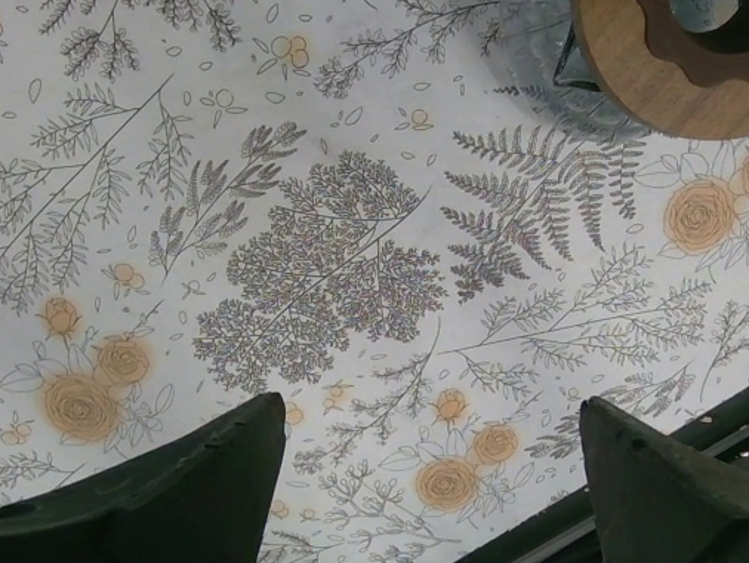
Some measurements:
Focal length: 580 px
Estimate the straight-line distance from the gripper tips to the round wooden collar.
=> About 0.146 metres.
